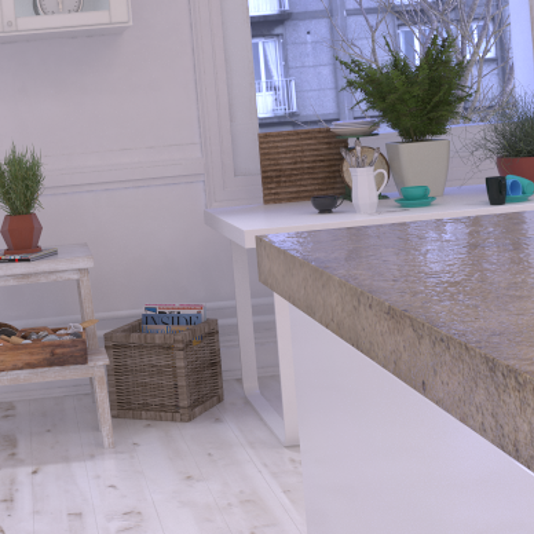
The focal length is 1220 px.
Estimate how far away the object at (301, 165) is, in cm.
402.4
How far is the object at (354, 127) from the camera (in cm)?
393.5
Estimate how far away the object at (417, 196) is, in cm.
354.8
